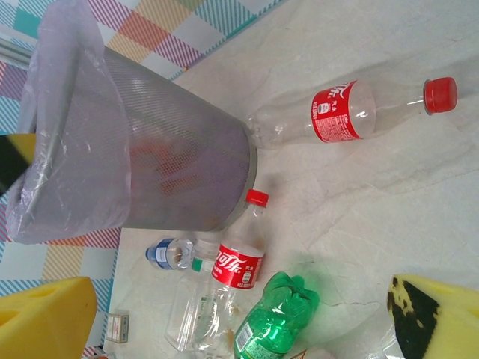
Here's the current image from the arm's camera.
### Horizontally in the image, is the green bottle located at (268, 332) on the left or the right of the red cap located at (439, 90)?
left

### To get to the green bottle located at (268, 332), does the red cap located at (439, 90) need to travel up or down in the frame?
down

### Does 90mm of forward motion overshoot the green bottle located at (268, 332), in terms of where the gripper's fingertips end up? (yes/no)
No.

